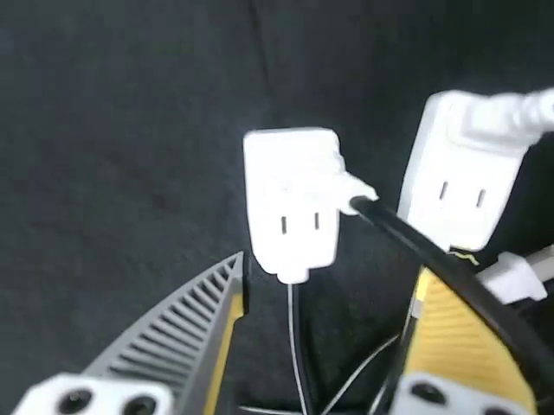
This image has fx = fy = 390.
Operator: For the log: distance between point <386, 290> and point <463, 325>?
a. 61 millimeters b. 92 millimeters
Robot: a
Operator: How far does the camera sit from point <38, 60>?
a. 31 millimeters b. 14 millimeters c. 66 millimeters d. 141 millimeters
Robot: d
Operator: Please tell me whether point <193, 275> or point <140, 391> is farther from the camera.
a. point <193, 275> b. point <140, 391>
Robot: a
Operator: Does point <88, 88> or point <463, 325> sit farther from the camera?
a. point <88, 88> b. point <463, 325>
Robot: a
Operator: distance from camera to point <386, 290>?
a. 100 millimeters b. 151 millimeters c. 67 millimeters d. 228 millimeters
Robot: b
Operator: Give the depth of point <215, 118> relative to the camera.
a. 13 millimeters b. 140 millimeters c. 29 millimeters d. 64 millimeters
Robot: b
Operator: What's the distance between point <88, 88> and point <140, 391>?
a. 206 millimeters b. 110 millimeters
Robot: b
